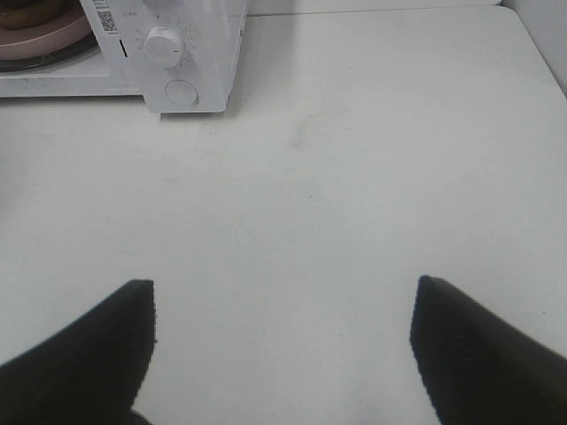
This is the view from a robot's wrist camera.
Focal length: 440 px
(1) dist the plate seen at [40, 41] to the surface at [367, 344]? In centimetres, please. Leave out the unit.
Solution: 49.8
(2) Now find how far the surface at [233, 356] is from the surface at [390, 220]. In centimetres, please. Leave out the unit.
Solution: 19.6
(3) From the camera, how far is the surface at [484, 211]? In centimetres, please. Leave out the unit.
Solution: 43.7
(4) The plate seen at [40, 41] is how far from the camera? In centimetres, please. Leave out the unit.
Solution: 52.9
